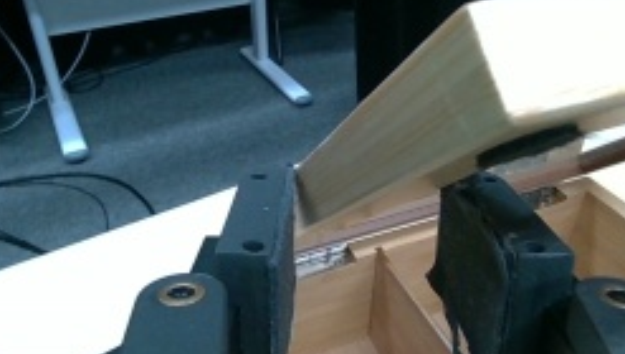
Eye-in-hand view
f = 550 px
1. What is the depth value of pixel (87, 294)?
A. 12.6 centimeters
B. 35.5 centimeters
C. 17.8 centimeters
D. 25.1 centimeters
B
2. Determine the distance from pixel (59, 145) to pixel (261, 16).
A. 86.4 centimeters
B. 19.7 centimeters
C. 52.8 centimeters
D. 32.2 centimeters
A
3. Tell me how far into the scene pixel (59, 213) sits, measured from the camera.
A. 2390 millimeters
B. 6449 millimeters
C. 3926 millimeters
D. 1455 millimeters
D
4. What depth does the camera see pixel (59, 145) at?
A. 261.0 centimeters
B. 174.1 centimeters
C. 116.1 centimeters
B
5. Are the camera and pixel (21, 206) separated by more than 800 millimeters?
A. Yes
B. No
A
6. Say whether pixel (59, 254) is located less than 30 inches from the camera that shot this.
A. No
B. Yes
B
